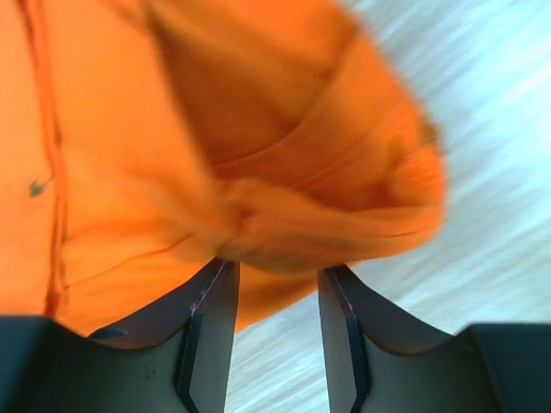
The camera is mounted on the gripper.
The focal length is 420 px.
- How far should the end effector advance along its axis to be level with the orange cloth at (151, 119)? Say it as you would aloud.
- Four centimetres
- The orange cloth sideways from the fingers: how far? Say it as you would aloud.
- Five centimetres left
